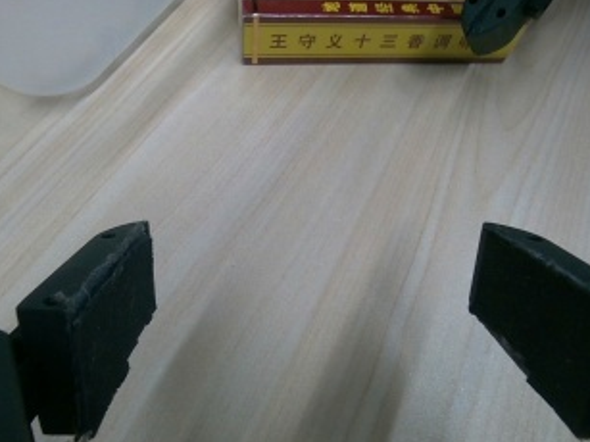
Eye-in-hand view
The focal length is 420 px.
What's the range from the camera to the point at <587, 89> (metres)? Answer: Depth: 0.192 m.
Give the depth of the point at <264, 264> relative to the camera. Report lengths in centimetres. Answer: Around 13.4 cm.
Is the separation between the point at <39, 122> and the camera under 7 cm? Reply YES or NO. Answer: NO.
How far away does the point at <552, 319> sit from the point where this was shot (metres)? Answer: It's 0.073 m away.
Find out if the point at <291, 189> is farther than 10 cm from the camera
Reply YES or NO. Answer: YES.
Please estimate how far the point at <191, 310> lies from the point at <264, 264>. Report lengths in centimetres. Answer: Just about 2.7 cm.
